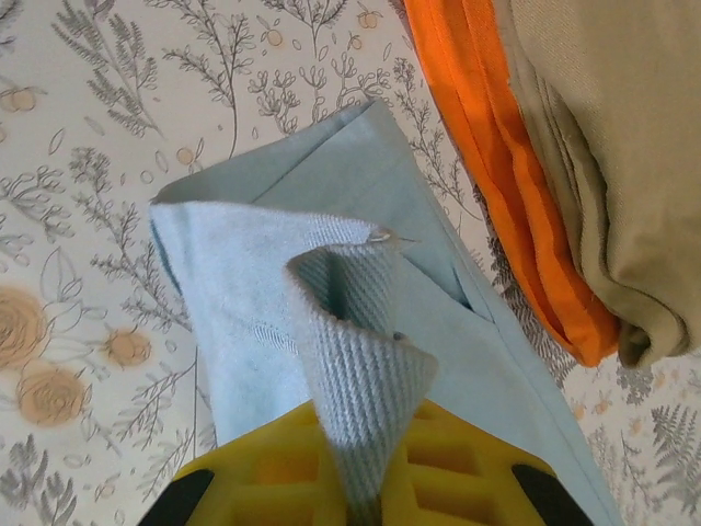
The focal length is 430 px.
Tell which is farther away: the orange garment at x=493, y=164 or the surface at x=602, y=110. orange garment at x=493, y=164
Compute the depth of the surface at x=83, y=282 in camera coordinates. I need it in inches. 8.3
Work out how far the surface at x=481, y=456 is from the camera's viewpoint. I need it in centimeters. 6.7
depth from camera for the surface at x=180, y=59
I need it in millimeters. 228
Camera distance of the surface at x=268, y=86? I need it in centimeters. 25.0
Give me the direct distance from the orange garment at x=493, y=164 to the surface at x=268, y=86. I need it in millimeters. 164
